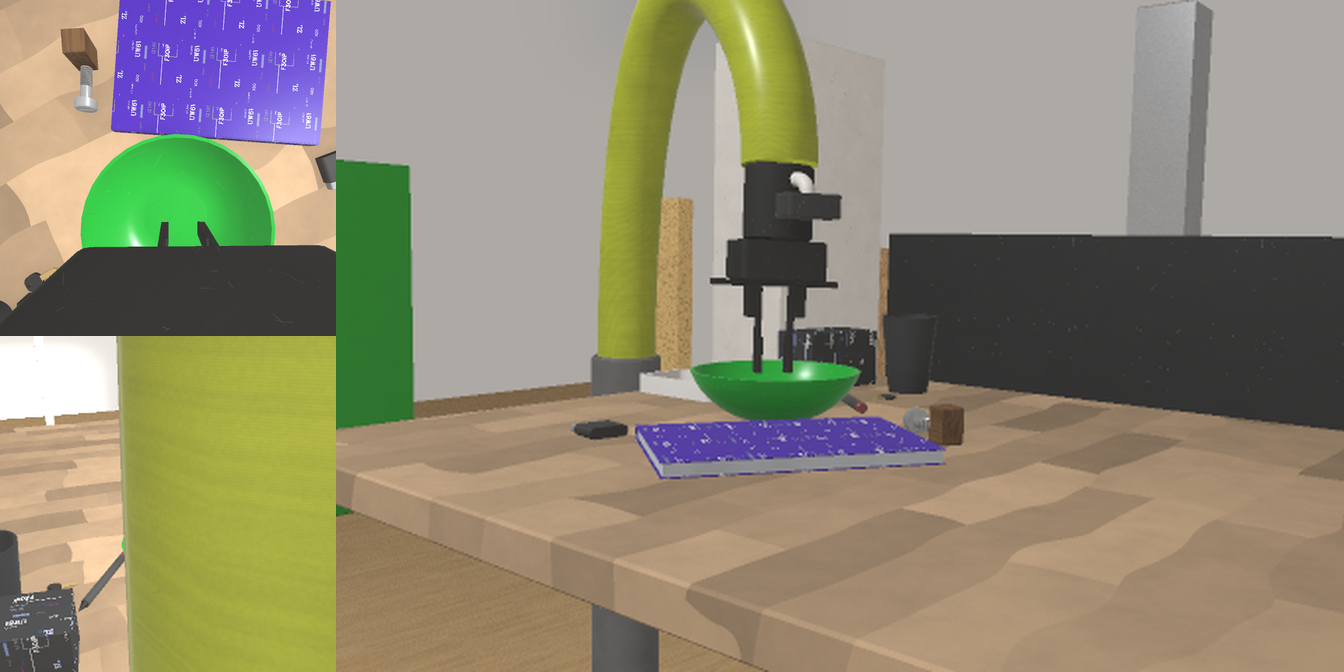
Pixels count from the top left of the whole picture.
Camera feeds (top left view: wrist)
<question>Would the bolt near x=86, y=92 be more than 20 in from the camera in this shot? Return a boolean.</question>
<answer>false</answer>
<question>Next, the distance between the spot at x=139, y=100 and the bolt near x=86, y=92. Answer in a sentence.</question>
<answer>Between the spot at x=139, y=100 and the bolt near x=86, y=92, the distance is 2.1 in.</answer>
<question>what is distance of the block near x=79, y=48 to the camera
Answer in a sentence.</question>
<answer>From where the picture was taken, the block near x=79, y=48 is about 6.1 in away.</answer>
